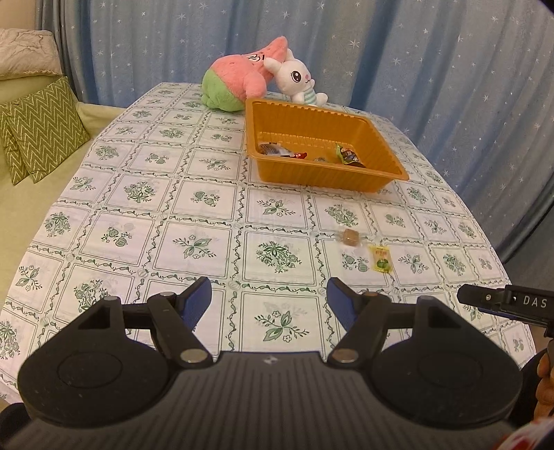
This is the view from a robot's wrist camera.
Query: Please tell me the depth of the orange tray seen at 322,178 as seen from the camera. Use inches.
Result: 15.7 inches
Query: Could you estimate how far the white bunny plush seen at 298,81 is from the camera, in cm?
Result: 54.9 centimetres
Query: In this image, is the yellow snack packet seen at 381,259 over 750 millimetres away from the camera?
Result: no
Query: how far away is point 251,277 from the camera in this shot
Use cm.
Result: 27.9 centimetres
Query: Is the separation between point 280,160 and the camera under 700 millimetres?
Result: yes
